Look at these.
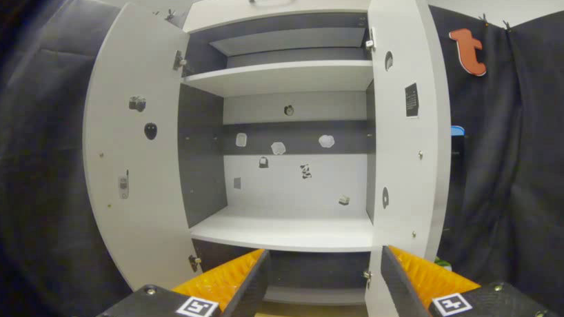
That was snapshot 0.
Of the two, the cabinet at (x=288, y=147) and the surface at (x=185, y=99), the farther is the cabinet at (x=288, y=147).
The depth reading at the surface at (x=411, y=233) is two hundred seven millimetres.
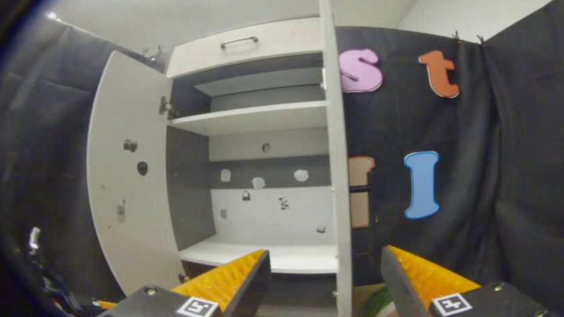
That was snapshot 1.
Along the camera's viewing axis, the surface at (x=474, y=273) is six hundred ninety millimetres out.
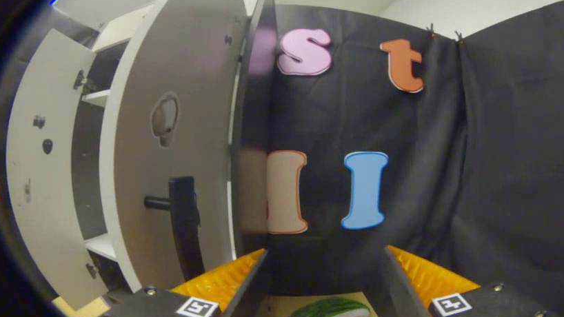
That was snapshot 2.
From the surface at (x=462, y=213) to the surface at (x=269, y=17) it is one thousand seventy-eight millimetres.
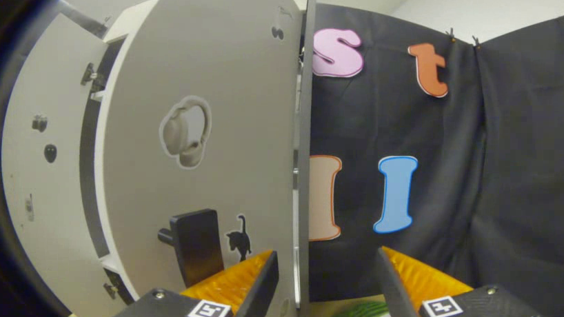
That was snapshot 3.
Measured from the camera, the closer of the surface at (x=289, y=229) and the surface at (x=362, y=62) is the surface at (x=289, y=229).
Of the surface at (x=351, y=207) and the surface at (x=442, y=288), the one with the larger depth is the surface at (x=351, y=207).
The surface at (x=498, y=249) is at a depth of five hundred five millimetres.
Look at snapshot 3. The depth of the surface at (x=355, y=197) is seven hundred one millimetres.
